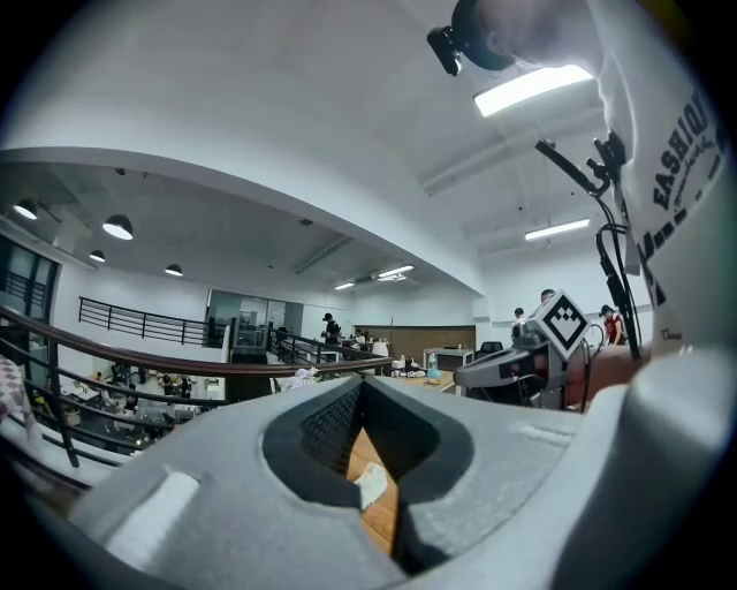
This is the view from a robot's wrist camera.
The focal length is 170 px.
What's the camera depth reading for pixel (240, 287)? Answer: 4.81 metres
please estimate depth for pixel (433, 232) Answer: 2.50 metres
distance camera pixel (289, 206) Answer: 1.24 metres
How far is pixel (433, 232) from pixel (407, 322)? Answer: 3.67 metres
What's the z-distance of pixel (388, 325) from the camera? Answer: 5.96 metres
At what distance from the camera does pixel (407, 322) appear? Answer: 5.62 metres
